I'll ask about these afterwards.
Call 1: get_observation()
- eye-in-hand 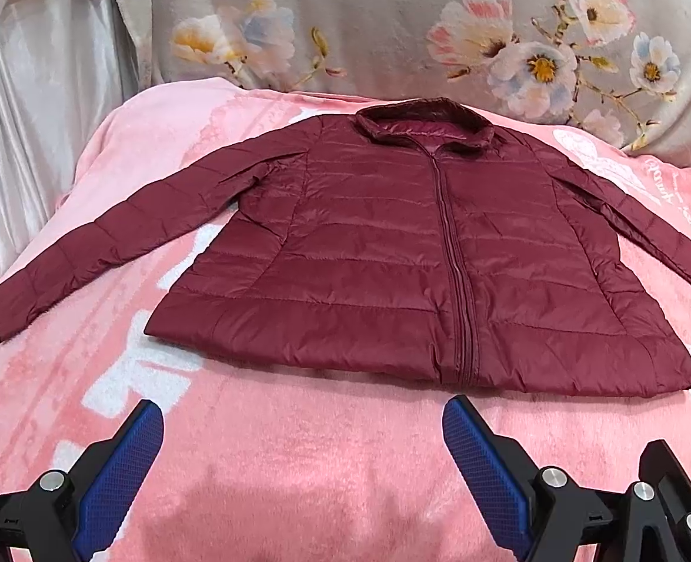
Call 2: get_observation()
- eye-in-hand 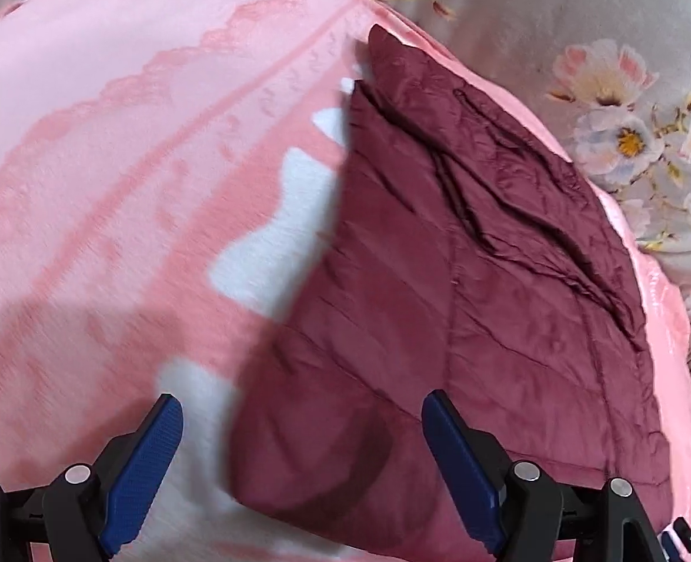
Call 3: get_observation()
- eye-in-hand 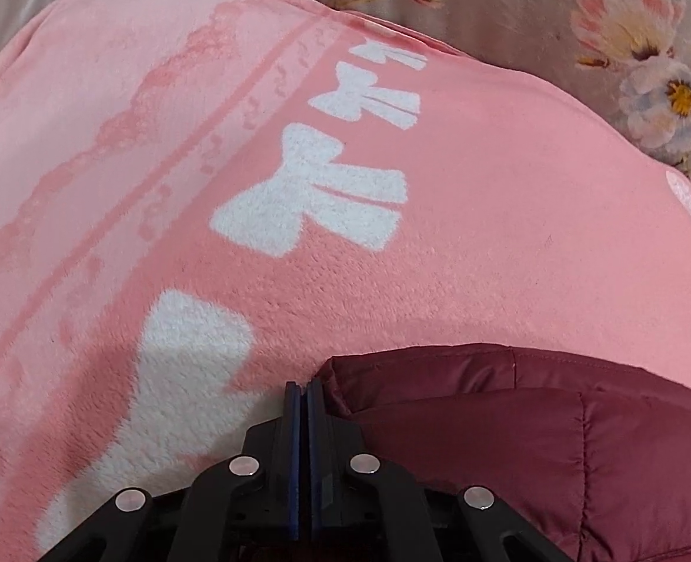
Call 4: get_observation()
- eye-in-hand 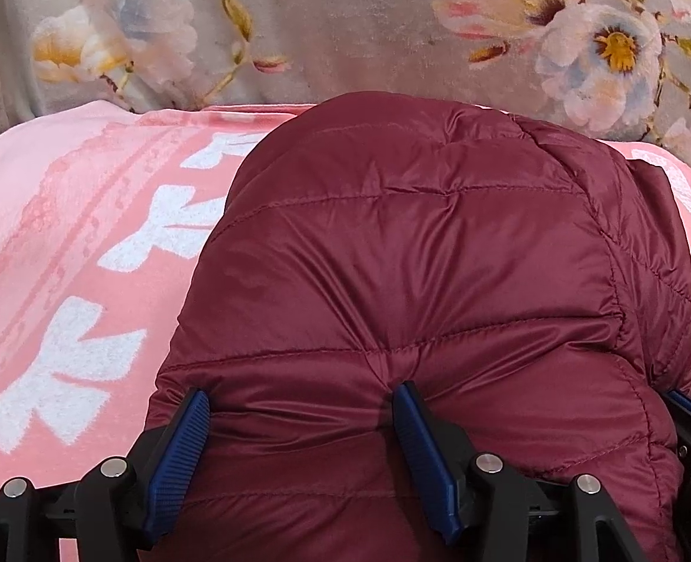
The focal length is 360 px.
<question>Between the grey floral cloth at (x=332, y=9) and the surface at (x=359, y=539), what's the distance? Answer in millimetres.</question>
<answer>Just about 432 mm.</answer>
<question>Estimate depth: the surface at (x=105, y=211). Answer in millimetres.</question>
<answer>I'd say 272 mm.</answer>
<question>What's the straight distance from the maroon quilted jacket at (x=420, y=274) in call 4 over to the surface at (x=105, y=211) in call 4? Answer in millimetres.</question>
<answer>It comes to 289 mm.</answer>
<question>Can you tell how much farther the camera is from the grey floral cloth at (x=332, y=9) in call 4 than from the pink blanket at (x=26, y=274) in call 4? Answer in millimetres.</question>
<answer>About 99 mm.</answer>
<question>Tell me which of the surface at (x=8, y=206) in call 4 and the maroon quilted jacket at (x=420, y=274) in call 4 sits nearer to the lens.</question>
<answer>I'd say the maroon quilted jacket at (x=420, y=274) in call 4.</answer>
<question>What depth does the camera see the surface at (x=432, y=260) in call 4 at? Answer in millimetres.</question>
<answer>It's roughly 122 mm from the lens.</answer>
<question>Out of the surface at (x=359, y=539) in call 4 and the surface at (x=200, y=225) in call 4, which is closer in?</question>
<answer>I'd say the surface at (x=359, y=539) in call 4.</answer>
